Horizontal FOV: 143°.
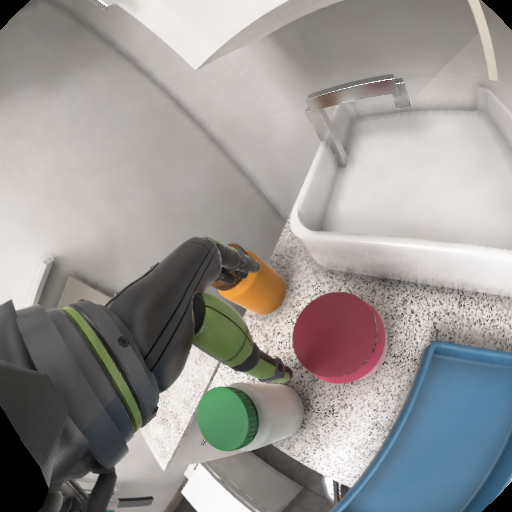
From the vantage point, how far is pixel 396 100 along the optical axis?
219 millimetres

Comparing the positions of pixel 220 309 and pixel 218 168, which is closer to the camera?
pixel 220 309

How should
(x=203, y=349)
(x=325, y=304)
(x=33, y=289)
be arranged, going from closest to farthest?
(x=203, y=349)
(x=325, y=304)
(x=33, y=289)

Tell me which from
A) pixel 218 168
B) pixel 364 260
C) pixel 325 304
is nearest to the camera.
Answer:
pixel 325 304

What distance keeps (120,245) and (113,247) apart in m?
0.029

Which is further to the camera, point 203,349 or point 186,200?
point 186,200

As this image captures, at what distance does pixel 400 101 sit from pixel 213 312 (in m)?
0.411

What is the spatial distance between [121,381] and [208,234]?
0.908 m

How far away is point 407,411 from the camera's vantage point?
0.127 m

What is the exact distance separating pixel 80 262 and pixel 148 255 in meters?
0.277

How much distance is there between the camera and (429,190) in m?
0.264

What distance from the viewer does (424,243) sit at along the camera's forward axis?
0.567 feet

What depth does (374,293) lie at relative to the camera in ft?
0.905

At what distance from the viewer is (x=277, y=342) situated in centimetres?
33.4

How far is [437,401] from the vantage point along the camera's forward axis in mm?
135

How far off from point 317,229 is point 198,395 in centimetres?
58.7

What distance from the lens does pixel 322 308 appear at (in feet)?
0.611

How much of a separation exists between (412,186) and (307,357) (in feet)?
1.160

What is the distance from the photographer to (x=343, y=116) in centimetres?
45.5

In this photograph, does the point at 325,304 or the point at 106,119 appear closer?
the point at 325,304

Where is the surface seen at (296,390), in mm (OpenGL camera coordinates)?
(63, -209, -268)

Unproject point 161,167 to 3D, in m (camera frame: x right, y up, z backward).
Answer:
(-0.383, 0.359, -0.721)

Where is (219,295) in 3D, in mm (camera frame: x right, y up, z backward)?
(-182, -197, -1005)
